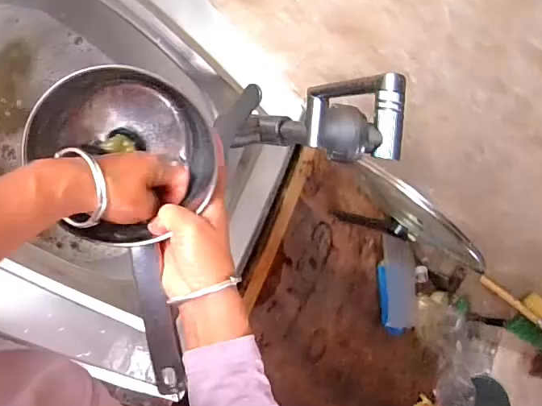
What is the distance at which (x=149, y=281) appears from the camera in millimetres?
391

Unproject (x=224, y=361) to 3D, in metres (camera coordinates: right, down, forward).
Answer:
(-0.031, 0.117, 0.355)

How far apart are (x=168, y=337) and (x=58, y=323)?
8.34 inches

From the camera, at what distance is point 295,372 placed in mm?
910

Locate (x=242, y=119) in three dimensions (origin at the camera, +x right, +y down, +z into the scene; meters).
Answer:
(-0.031, -0.099, 0.595)

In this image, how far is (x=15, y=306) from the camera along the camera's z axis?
48.7 cm

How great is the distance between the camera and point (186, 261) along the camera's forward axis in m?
0.36

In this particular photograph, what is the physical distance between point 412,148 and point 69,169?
0.64 metres

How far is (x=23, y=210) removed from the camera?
27.2 centimetres

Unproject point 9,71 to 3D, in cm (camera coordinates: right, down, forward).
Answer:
(-30.8, -16.9, 53.2)

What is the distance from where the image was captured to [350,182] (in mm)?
969

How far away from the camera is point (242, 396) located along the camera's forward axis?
34.8 cm

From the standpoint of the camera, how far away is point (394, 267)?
40.35 inches

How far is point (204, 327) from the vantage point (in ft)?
1.18
